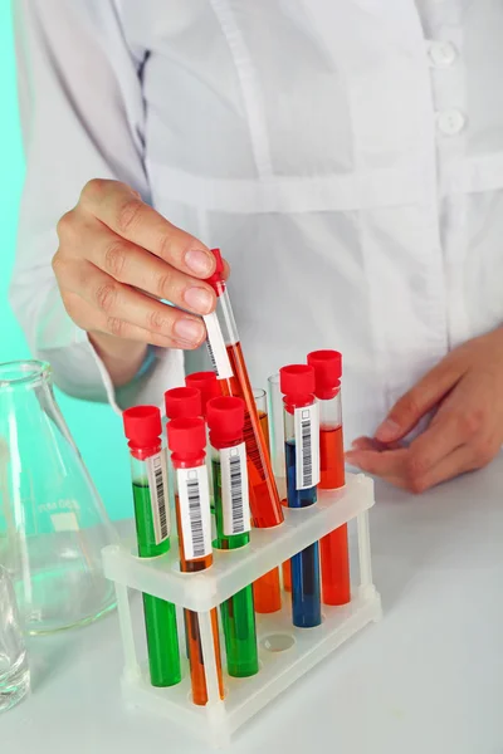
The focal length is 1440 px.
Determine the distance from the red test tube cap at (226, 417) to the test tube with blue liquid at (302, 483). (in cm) It comes to 6.5 centimetres.
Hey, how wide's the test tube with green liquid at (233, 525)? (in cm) That'd be about 1.3 centimetres.
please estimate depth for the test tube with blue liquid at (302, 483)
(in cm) It's about 64.2 centimetres away.
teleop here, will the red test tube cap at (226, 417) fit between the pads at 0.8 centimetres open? No
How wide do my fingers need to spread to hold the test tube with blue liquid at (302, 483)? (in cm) About 1.3 centimetres, judging by the image.
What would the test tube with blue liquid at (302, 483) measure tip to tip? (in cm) Around 11.6 centimetres long.
